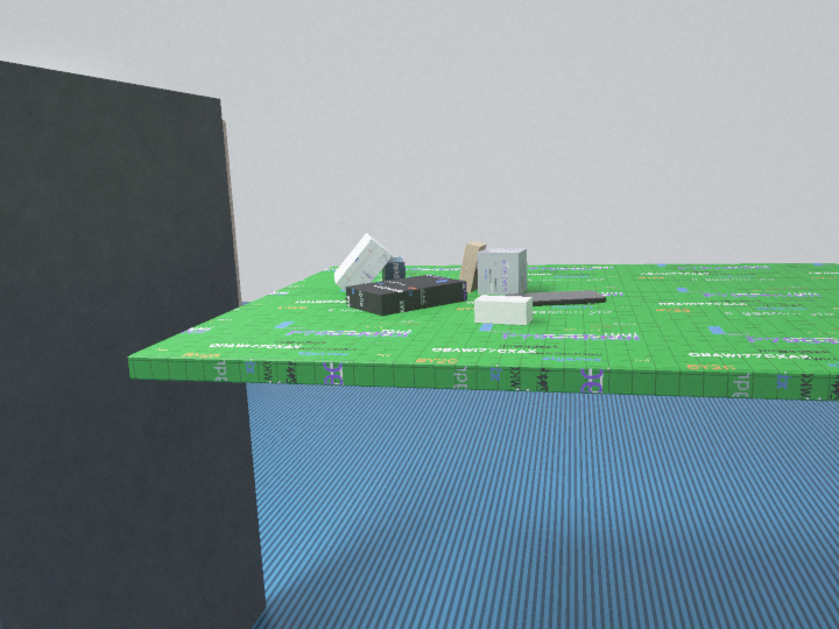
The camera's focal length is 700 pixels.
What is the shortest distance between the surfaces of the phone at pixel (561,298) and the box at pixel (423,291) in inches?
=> 2.3 inches
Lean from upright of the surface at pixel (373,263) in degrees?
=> 0 degrees
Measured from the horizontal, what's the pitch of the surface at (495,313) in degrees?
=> 90 degrees
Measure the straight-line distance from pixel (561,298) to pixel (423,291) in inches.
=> 8.2 inches
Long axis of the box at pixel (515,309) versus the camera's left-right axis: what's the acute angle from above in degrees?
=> 21 degrees
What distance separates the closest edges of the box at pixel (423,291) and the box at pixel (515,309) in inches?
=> 4.3 inches
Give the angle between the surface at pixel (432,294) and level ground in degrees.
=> 90 degrees
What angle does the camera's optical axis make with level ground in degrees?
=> 12 degrees
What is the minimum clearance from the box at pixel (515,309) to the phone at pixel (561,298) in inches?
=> 3.1 inches
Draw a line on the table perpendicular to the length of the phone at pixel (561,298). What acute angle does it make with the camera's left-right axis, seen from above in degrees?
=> 86 degrees
